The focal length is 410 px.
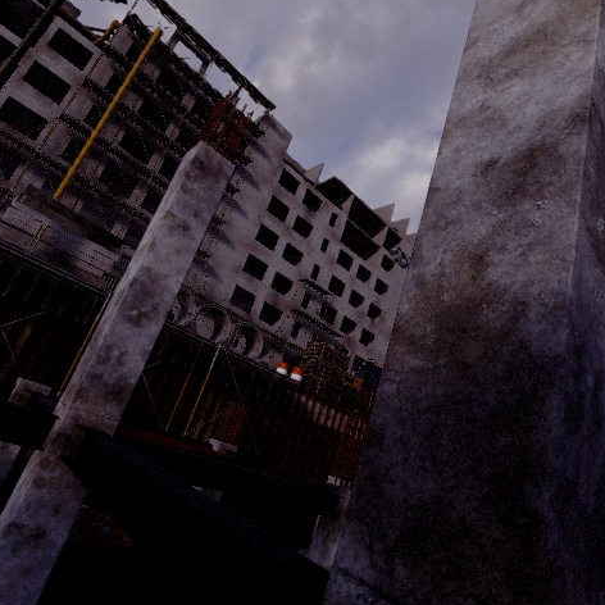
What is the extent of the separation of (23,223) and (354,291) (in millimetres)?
45846

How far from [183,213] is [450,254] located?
4893 mm

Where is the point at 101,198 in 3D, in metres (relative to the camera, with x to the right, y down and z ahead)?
(-17.67, -9.18, 36.60)

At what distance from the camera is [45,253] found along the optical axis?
52.0 feet

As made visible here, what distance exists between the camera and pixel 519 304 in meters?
1.26

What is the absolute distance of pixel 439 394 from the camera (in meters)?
1.32

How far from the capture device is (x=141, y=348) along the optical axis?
527cm

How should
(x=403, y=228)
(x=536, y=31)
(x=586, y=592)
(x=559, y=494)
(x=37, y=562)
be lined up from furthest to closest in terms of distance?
(x=403, y=228) > (x=37, y=562) > (x=536, y=31) > (x=586, y=592) > (x=559, y=494)

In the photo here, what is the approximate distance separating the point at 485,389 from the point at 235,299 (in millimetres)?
50648

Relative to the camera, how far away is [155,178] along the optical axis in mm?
38759

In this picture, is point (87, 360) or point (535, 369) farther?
point (87, 360)

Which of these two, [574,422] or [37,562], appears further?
[37,562]

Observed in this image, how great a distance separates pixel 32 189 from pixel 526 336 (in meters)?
19.2

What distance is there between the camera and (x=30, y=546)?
437cm

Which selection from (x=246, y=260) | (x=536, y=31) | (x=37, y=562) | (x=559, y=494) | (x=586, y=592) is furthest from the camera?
(x=246, y=260)

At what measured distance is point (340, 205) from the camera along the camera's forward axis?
5876cm

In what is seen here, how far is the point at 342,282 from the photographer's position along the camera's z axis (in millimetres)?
55009

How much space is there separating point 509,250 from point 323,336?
51.1m

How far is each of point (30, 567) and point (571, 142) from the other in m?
5.89

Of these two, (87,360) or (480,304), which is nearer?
(480,304)

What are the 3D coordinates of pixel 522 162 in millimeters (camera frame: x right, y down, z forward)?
(807, -514, 1508)

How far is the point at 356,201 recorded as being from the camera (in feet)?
193

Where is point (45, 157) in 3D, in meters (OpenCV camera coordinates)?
(-20.10, -11.35, 32.62)
